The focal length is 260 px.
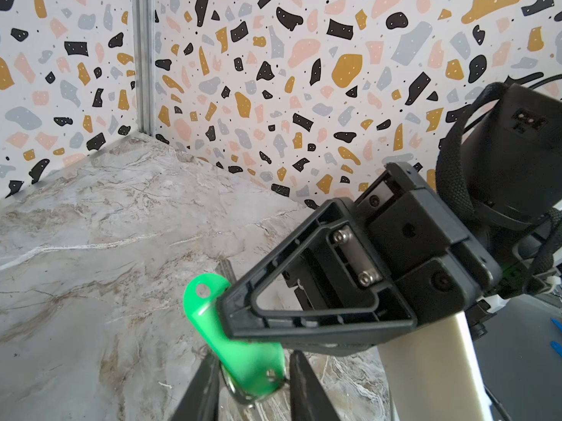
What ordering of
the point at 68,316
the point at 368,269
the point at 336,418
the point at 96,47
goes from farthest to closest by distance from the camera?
the point at 96,47 > the point at 68,316 > the point at 368,269 > the point at 336,418

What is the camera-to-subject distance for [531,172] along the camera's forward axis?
148 mm

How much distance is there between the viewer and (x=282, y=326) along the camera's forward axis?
3.93 inches

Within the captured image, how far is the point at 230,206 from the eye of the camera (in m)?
0.598

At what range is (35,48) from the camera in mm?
412

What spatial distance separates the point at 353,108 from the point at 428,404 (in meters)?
0.600

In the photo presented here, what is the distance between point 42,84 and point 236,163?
45.4 centimetres

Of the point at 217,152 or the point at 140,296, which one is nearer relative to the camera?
the point at 140,296

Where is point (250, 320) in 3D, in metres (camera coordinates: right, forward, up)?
(-0.012, 0.096, -0.040)

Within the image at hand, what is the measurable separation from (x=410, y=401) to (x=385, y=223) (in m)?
0.082

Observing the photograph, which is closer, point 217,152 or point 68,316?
point 68,316

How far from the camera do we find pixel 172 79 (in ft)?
2.215

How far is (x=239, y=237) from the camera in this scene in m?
0.535

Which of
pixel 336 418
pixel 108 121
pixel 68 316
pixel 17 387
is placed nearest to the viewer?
pixel 336 418

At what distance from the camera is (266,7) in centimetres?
56.4

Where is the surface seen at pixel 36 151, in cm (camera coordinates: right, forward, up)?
(-48.8, 46.6, 11.1)

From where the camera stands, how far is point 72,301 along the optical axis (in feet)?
1.096

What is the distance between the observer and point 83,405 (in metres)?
0.263

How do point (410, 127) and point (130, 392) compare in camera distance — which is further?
point (410, 127)

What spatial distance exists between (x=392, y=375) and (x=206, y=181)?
573mm

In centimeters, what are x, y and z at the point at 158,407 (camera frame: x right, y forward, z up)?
(-14.9, 28.8, -22.4)

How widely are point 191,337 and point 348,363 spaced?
0.829 ft

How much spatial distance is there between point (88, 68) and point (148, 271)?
17.34 inches
